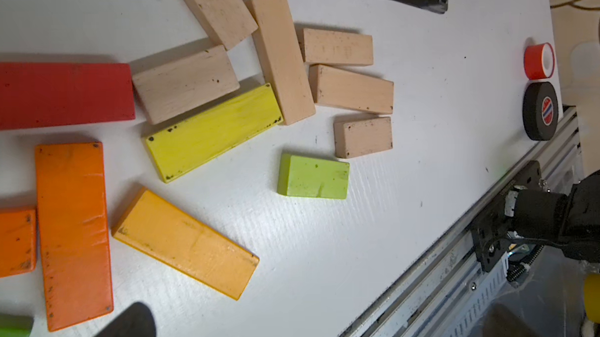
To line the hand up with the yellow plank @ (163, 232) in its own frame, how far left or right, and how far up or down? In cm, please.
Left by 9.1 cm, then down by 4.9 cm
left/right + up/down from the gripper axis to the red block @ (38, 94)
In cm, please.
Left by 13.7 cm, then up by 3.1 cm
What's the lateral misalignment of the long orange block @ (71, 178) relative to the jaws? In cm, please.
Left by 12.7 cm
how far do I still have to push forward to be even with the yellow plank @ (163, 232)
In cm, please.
8.8 cm
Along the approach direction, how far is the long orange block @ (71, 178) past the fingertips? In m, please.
0.079 m
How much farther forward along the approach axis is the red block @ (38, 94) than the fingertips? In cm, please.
9.0 cm
